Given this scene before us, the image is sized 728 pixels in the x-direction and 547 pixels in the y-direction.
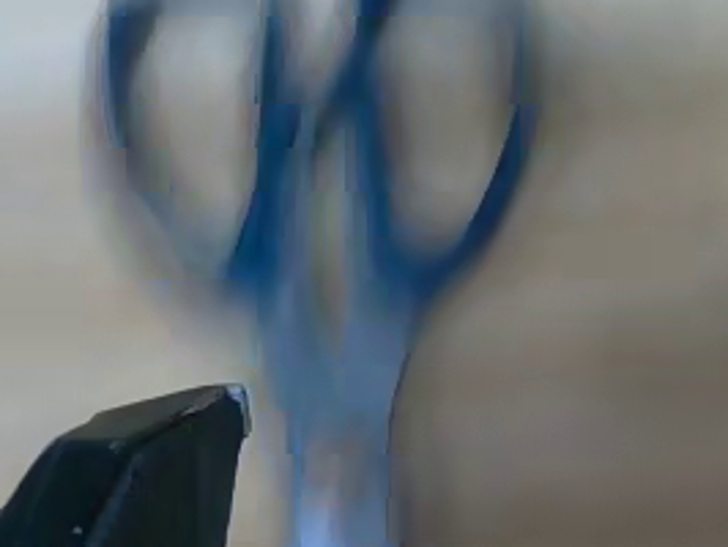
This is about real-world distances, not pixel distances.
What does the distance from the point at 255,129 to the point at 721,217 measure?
0.088 m

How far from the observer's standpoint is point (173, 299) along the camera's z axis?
7.60 inches

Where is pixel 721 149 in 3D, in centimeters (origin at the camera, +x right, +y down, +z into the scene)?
(6.9, -2.4, 20.4)

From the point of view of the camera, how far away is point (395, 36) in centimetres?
21.5

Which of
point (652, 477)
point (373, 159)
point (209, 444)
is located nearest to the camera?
point (209, 444)

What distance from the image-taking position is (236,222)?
0.653 ft

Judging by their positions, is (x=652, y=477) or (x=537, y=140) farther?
(x=537, y=140)

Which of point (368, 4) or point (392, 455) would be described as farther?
point (368, 4)

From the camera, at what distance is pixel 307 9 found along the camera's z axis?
0.218 meters

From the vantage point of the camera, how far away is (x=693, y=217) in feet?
0.648

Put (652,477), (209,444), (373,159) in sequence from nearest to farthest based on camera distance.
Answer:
1. (209,444)
2. (652,477)
3. (373,159)

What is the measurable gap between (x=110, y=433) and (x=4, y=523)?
12 millimetres

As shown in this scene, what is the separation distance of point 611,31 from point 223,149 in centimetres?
8.0

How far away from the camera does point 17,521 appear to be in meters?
0.075

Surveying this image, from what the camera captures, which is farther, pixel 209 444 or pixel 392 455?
pixel 392 455

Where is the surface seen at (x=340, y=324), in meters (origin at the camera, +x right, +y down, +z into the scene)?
(-0.004, 0.009, 0.187)

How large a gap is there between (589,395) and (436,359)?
0.089 feet

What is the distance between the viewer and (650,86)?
0.210 metres

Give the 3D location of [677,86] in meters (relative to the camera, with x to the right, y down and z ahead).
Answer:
(0.062, -0.037, 0.210)

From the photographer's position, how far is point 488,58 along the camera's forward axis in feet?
0.696

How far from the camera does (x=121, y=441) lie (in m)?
0.082

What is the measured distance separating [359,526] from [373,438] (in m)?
0.015

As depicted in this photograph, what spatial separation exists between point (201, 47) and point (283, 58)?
16 mm
